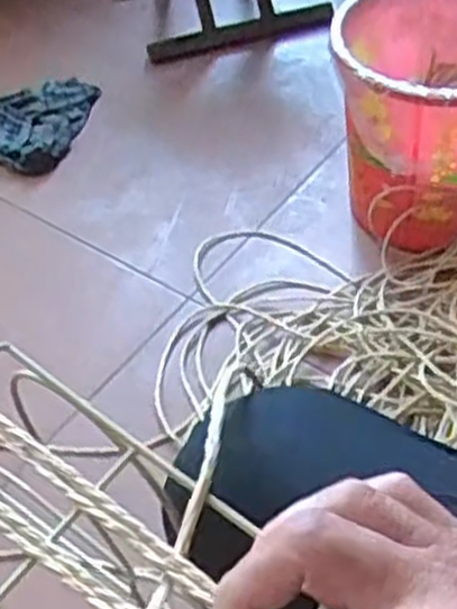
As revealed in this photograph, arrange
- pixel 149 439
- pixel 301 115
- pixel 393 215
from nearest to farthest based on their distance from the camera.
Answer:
pixel 149 439
pixel 393 215
pixel 301 115

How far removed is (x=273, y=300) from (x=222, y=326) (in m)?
0.068

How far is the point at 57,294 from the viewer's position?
3.515 ft

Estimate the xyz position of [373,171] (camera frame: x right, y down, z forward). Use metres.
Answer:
(0.168, -0.155, 1.032)

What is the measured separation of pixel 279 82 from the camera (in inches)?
52.89

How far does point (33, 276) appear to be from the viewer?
42.35 inches

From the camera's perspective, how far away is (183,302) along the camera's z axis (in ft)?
3.522

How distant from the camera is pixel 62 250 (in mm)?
1121

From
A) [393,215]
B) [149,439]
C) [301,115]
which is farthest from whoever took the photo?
[301,115]

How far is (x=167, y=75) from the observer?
1357 mm

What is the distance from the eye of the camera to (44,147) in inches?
47.98

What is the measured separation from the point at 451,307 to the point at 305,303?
0.173 metres

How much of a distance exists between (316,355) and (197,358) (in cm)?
13.5

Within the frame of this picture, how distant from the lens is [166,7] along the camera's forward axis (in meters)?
1.492

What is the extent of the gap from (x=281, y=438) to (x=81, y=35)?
1.132 meters

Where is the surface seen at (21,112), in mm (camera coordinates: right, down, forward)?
(-296, -274, 1275)

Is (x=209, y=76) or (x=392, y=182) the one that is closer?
(x=392, y=182)

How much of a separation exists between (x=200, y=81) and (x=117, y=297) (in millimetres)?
428

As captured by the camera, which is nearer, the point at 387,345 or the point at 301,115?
the point at 387,345

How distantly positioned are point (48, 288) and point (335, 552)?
0.826m

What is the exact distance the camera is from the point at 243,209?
1.167 meters

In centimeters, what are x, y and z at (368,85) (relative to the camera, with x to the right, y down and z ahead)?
(14.8, -23.0, 93.2)

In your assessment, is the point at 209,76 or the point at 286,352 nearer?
the point at 286,352
